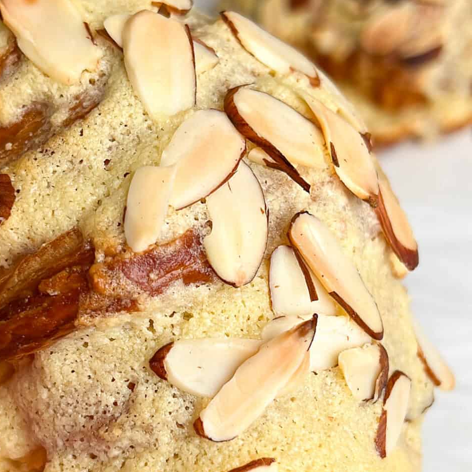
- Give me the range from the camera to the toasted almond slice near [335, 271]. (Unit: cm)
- About 22.6 centimeters
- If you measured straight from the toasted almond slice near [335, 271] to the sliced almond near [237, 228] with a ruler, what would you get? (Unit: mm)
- About 18 millimeters
